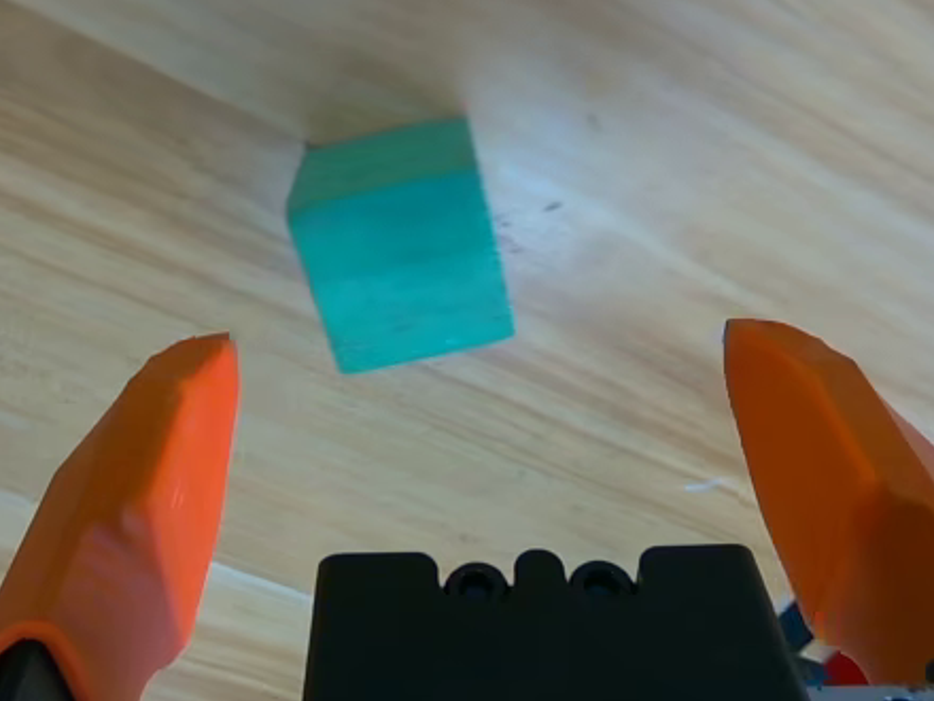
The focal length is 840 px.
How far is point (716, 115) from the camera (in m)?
0.200
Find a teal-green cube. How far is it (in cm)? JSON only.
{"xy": [387, 211], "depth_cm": 16.6}
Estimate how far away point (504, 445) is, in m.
0.246
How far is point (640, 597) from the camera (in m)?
0.075
